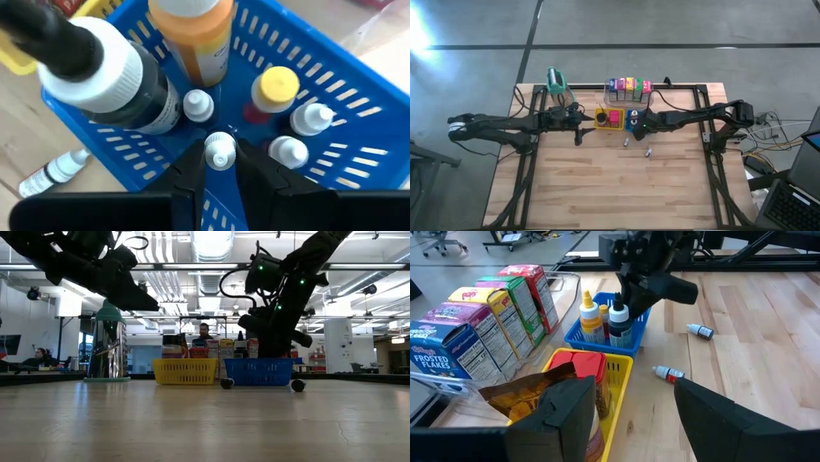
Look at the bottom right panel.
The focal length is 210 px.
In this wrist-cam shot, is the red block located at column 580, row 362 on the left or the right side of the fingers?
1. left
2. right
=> 1
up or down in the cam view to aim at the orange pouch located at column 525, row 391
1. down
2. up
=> 1
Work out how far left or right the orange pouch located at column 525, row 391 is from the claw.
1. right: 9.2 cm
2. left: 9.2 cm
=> 2
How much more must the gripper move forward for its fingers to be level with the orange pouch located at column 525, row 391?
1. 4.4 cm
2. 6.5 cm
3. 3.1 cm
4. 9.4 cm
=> 2
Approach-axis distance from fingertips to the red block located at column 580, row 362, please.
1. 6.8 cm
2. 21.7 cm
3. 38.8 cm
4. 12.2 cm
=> 4
